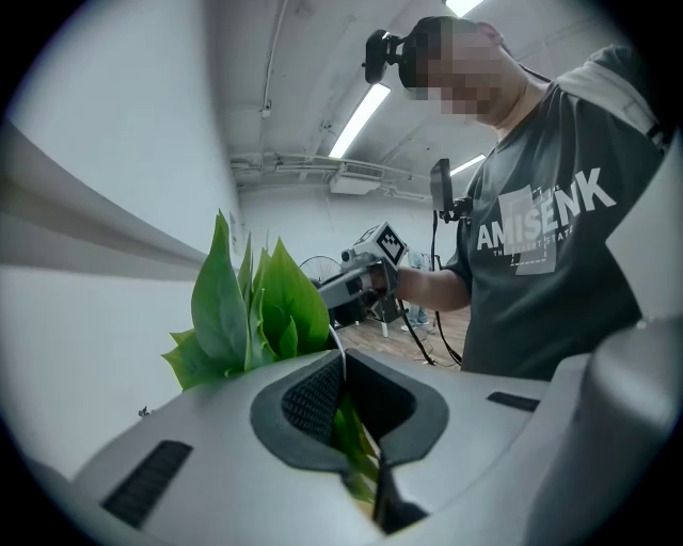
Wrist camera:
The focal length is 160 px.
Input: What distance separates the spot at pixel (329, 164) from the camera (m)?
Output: approx. 2.732 m
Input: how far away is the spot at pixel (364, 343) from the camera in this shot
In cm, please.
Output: approx. 233.5 cm
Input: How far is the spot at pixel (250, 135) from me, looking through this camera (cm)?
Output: approx. 165.8 cm
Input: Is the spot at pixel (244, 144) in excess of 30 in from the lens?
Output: yes
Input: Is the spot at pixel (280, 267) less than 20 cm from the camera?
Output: yes
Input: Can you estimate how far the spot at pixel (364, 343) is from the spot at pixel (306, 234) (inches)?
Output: approx. 90.9 in
